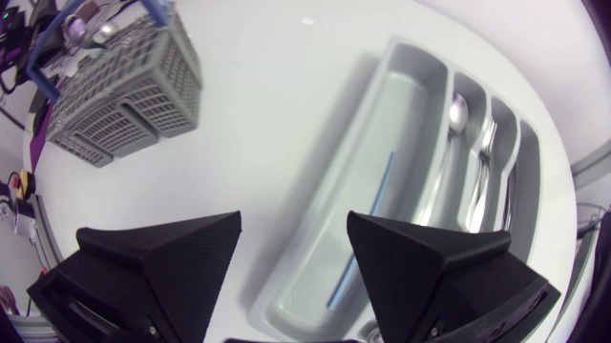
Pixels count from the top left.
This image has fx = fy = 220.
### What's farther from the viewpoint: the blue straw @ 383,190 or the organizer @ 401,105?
organizer

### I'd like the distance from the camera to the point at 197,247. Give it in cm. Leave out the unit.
6.6

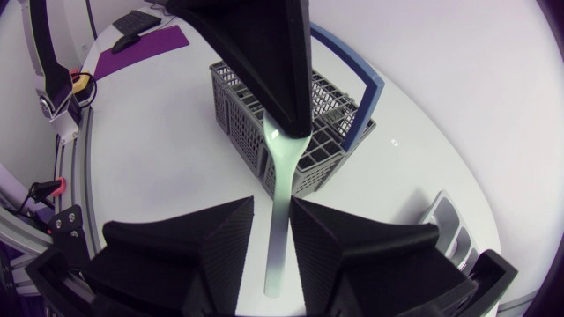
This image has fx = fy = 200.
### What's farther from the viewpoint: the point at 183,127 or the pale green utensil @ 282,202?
point at 183,127

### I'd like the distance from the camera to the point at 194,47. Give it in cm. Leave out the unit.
53.3

